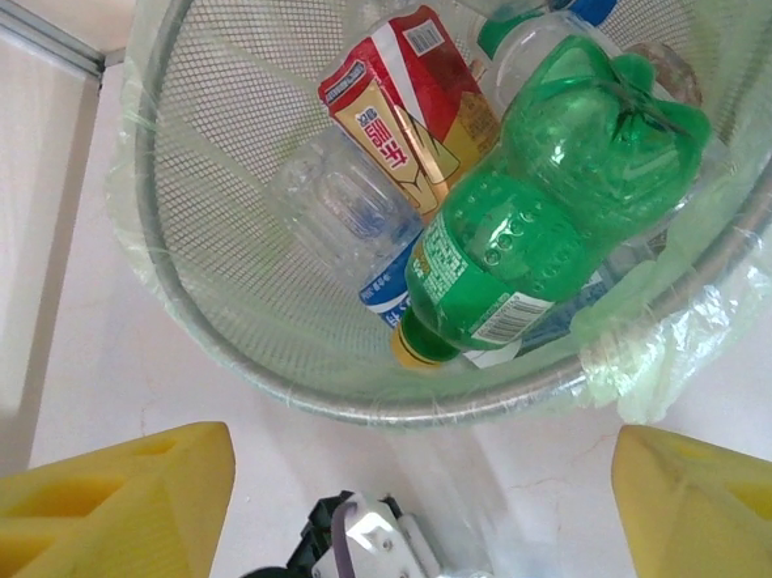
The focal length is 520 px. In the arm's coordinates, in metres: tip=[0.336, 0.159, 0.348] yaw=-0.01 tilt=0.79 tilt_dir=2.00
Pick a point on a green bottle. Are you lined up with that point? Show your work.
Green bottle: at (524, 226)
Spot straight below the gripper: (499, 429)
Error right in the picture ~ 0.007 m
Error up in the picture ~ 0.061 m
Picture right, in the arm's axes = (cos(yaw), sin(yaw)) = (cos(-0.01), sin(-0.01)) = (1.000, -0.010)
Picture up, in the arm's axes = (-sin(yaw), cos(yaw)) = (0.010, 1.000)
Move = error right * picture right + error up * picture up = 0.007 * (1.000, -0.010) + 0.061 * (0.010, 1.000) = (0.008, 0.061) m
Goal = tip + move = (0.336, 0.159) + (0.008, 0.061) = (0.344, 0.220) m
Distance to move = sqrt(0.008**2 + 0.061**2) = 0.062 m
Lined up (within 0.02 m)? 0.062 >= 0.02, so no
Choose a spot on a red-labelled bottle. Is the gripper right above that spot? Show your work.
Red-labelled bottle: at (406, 94)
Spot straight below the gripper: (499, 429)
Error right in the picture ~ -0.043 m
Error up in the picture ~ 0.131 m
Picture right, in the arm's axes = (cos(yaw), sin(yaw)) = (cos(-0.01), sin(-0.01)) = (1.000, -0.010)
Picture up, in the arm's axes = (-sin(yaw), cos(yaw)) = (0.010, 1.000)
Move = error right * picture right + error up * picture up = -0.043 * (1.000, -0.010) + 0.131 * (0.010, 1.000) = (-0.042, 0.131) m
Goal = tip + move = (0.336, 0.159) + (-0.042, 0.131) = (0.294, 0.290) m
Distance to move = sqrt((-0.042)**2 + 0.131**2) = 0.138 m
Lined up (within 0.02 m)? 0.138 >= 0.02, so no
